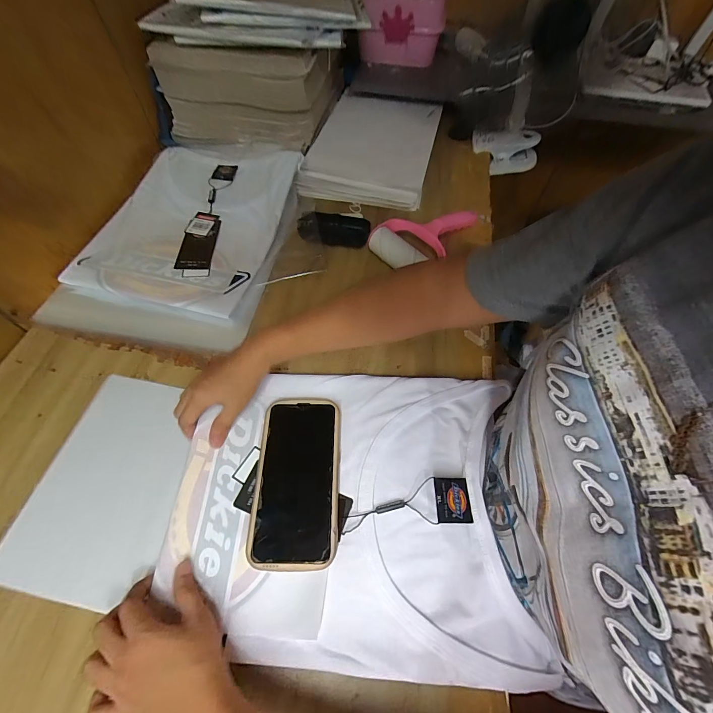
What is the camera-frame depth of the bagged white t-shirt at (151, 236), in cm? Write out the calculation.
Edge pixels: (34, 321), (301, 156)
Real size across the line of sight ≈ 47.9 cm
Apparent size = sqrt((301 - 34)^2 + (321 - 156)^2) = 314 px
Focal length ≈ 340 px
Depth = focal length * real size / apparent size = 340 * 47.9 / 314 = 51.9 cm
